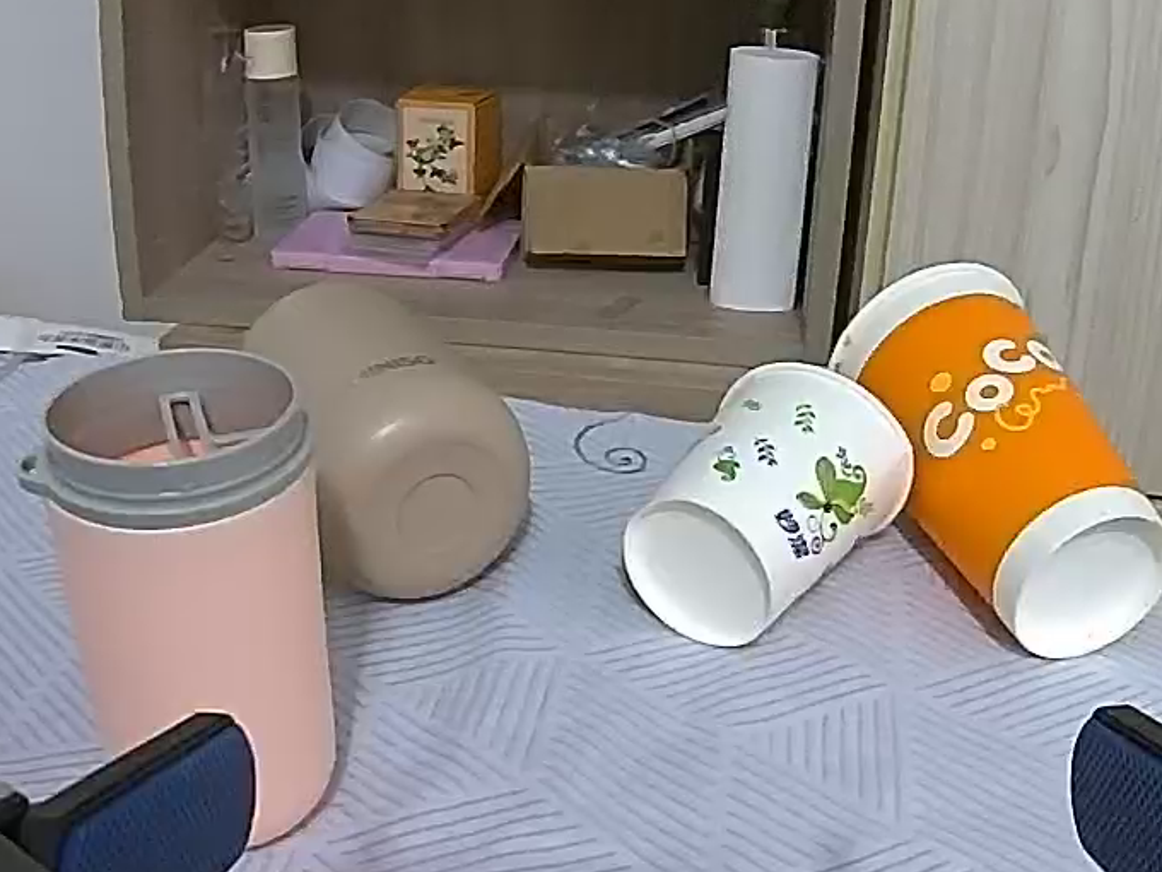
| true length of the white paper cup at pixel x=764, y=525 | 0.10 m |
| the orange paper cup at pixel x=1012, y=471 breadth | 0.07 m |
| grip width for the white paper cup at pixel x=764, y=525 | 0.06 m |
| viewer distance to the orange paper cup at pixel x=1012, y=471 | 0.39 m |
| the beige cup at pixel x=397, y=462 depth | 0.37 m |
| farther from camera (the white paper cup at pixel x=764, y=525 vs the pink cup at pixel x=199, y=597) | the white paper cup |
